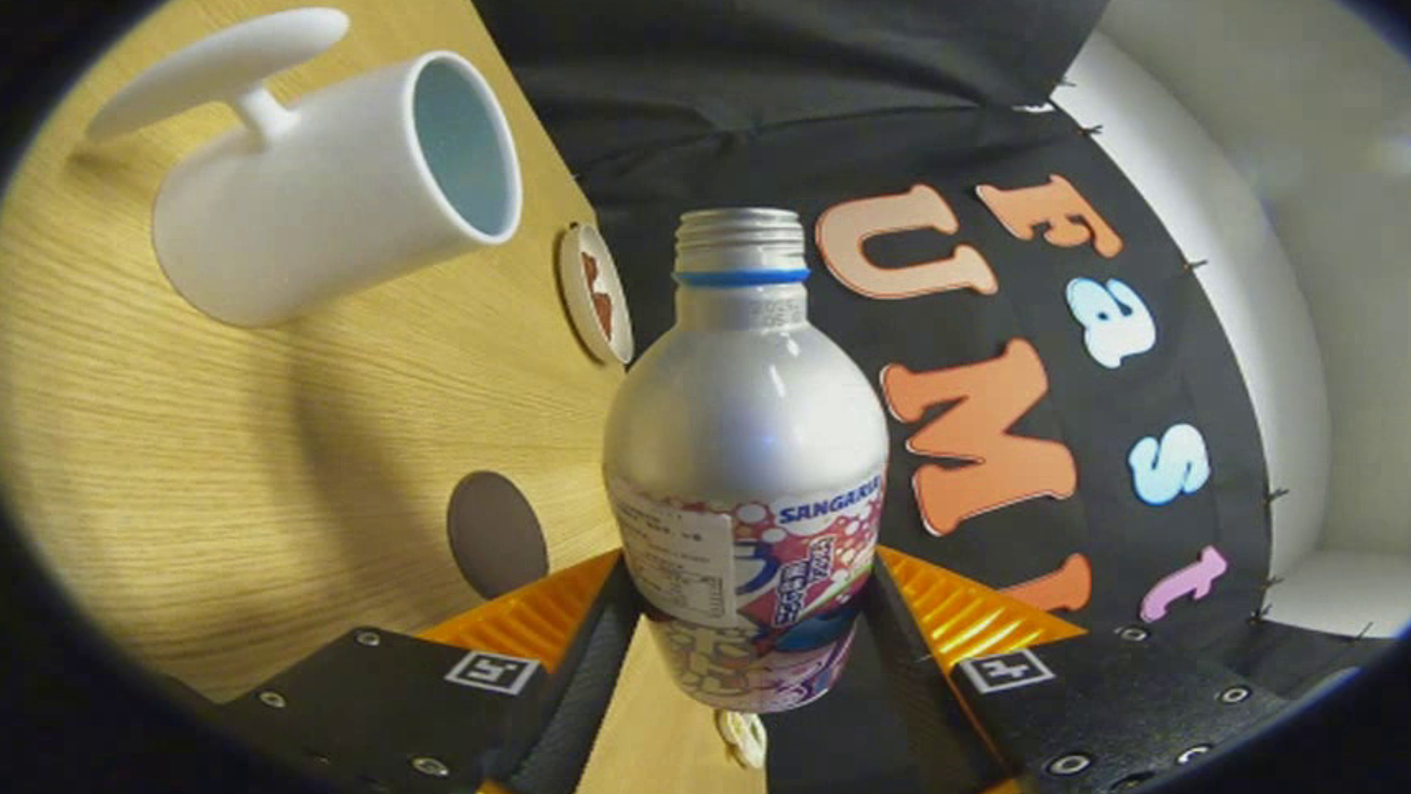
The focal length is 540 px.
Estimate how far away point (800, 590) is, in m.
0.11
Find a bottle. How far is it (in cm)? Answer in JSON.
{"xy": [748, 440], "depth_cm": 9.9}
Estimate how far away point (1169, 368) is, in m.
0.76
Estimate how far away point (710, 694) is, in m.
0.12
